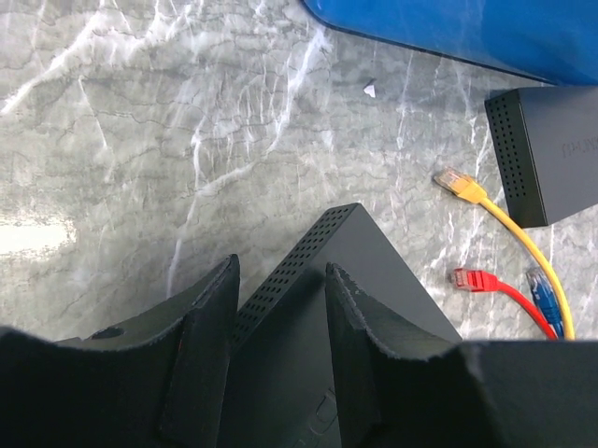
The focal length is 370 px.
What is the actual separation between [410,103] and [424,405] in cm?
21.7

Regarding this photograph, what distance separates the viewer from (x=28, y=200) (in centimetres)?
12.6

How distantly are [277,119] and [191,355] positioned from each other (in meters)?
0.127

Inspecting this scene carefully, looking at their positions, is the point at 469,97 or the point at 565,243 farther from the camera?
the point at 565,243

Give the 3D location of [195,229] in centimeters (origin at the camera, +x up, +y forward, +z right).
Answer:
(-0.1, 15.4, -4.3)

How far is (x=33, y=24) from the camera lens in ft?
0.432

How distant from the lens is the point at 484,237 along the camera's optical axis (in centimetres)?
25.6

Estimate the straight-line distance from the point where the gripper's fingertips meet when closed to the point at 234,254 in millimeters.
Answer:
26

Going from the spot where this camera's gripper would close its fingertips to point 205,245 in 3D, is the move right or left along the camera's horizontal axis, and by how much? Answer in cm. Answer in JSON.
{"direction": "left", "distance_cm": 3.4}

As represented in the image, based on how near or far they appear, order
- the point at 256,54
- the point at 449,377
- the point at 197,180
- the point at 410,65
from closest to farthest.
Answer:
1. the point at 449,377
2. the point at 197,180
3. the point at 256,54
4. the point at 410,65

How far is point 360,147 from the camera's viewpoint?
0.205 metres

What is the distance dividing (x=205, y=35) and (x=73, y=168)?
0.272 feet

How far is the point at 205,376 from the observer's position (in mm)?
96

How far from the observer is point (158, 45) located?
0.154 m

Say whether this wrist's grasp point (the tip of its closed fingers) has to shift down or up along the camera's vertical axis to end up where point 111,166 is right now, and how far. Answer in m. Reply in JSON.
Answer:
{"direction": "up", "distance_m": 0.041}

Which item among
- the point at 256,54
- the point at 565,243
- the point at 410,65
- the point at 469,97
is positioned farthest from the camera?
the point at 565,243

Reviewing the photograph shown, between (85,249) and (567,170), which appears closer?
(85,249)

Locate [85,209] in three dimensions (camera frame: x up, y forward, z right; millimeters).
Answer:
(6, 134, -79)

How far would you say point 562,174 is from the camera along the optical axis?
27.1cm

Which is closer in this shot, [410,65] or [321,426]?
[321,426]

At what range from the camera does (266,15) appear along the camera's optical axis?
0.183 meters

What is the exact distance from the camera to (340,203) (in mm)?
195

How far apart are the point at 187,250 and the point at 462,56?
0.223 m

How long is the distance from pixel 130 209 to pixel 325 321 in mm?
91

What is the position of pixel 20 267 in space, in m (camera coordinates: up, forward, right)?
(-0.014, 0.123, -0.094)

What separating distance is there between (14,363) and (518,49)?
11.58 inches

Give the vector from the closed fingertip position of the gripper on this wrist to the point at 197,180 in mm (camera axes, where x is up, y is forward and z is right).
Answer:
(37, 8, -37)
